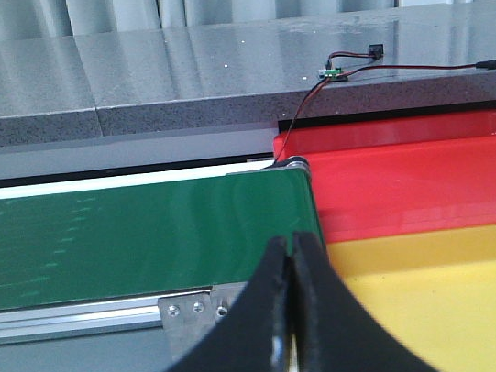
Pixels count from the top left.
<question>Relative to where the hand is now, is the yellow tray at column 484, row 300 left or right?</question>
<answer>Hmm, right.</answer>
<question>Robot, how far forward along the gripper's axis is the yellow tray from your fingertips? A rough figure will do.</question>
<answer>I'd say 19 cm.</answer>
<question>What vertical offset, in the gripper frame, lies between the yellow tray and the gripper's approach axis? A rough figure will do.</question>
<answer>About 16 cm down.</answer>
